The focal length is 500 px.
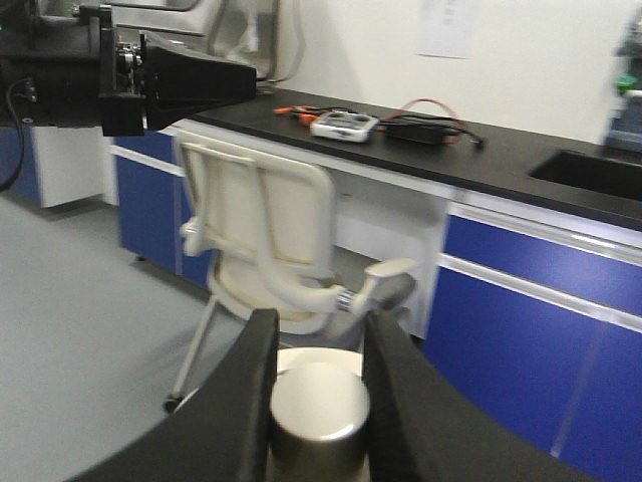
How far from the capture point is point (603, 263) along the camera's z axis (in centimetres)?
106.5

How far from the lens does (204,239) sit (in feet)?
3.70

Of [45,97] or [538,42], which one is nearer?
[45,97]

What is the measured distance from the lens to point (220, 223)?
1100mm

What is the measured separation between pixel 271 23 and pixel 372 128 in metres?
0.84

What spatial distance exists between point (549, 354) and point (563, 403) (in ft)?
0.42

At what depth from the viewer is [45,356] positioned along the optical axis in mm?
1617

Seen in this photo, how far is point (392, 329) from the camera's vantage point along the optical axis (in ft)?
0.36

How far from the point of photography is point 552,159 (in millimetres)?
1431

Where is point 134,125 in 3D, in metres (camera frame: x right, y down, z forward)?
(-0.104, -0.056, 0.281)

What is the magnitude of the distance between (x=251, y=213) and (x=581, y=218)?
2.310 feet

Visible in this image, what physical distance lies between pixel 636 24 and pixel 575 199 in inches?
25.42

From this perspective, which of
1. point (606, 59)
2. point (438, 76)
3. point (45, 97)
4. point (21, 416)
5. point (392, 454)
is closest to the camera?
point (392, 454)

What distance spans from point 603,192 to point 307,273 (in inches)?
35.87

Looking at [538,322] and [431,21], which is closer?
[538,322]

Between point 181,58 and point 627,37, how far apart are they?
1.53 m

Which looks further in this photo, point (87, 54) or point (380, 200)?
point (380, 200)

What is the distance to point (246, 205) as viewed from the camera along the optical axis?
3.340 feet

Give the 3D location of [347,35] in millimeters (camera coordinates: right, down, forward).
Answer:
(114, -764, 2022)

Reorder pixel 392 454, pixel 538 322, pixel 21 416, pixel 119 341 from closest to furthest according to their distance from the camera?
pixel 392 454 → pixel 538 322 → pixel 21 416 → pixel 119 341

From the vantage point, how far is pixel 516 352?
124.5 cm

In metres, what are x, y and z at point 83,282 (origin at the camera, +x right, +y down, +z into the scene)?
(-0.972, 0.246, 2.055)

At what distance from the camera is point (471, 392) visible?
1351mm
